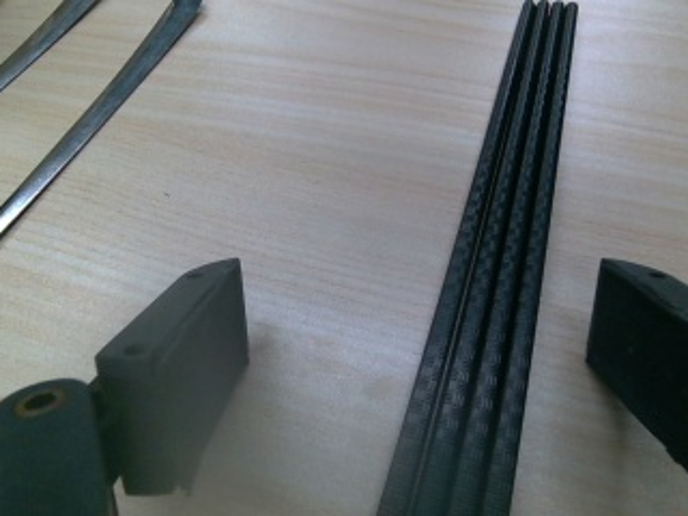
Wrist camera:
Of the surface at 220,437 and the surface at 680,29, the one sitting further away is the surface at 680,29.
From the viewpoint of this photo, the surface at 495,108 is 13.8 cm away.
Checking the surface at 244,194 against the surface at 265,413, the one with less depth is the surface at 265,413.
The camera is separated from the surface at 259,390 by 10.4 cm.
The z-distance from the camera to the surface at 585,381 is 9.9 cm.
